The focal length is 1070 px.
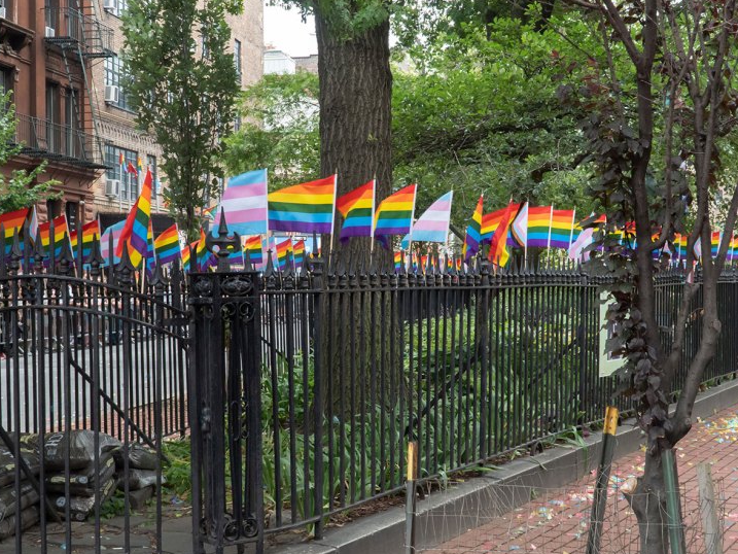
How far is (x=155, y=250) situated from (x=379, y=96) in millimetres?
2485

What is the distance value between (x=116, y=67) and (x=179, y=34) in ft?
63.5

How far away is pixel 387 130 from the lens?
9.93 meters

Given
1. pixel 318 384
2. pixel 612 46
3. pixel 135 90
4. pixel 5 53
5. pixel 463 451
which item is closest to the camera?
pixel 318 384

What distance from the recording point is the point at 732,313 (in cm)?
1658

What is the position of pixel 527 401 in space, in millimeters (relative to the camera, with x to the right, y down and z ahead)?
(1410, 1103, 9501)

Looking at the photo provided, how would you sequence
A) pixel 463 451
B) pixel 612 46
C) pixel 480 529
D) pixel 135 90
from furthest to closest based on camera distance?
pixel 135 90
pixel 612 46
pixel 463 451
pixel 480 529

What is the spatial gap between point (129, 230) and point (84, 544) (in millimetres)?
2533

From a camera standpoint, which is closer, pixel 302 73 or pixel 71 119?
pixel 302 73

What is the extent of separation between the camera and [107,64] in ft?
137

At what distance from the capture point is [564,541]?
220 inches

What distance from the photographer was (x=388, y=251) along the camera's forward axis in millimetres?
8909

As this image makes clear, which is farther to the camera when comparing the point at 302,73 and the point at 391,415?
the point at 302,73

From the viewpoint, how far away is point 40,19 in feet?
118

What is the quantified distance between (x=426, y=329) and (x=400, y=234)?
0.83 m

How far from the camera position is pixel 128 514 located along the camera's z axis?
5.75 m

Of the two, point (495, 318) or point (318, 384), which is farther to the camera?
point (495, 318)

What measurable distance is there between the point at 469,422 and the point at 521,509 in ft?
8.58

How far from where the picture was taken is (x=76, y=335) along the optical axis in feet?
23.1

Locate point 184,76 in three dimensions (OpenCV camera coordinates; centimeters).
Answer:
(-410, -445, 2397)

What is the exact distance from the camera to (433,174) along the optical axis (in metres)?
19.0

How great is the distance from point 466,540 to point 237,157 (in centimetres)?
2138

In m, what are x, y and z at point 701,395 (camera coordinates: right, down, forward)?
(4.43, 1.58, 14.20)
